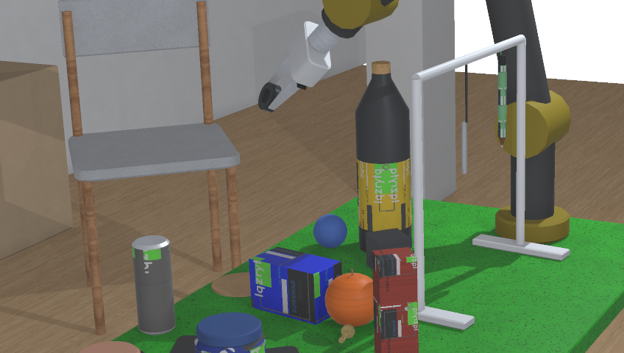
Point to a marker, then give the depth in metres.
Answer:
(502, 98), 1.993 metres

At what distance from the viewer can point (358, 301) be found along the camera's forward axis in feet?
5.959

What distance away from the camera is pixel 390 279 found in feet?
5.198

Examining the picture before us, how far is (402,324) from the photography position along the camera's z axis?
1.603 m

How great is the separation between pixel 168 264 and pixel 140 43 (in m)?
1.982

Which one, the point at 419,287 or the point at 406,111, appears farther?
the point at 406,111

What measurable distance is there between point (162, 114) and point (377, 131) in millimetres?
3520

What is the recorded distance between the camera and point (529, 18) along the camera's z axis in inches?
82.98

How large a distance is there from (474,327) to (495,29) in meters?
0.538

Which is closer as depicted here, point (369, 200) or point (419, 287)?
point (419, 287)

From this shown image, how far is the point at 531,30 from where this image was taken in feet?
6.924

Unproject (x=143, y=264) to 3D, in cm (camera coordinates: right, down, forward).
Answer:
(-23.5, 12.2, 182.3)

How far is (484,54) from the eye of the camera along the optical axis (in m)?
1.927

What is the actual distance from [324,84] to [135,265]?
467.4 centimetres

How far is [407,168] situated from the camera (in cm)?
211.8

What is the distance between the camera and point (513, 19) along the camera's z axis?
2.100 meters

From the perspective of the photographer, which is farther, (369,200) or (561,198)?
(561,198)

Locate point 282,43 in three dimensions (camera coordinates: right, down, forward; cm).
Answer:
(-13.9, -63.6, 623.8)
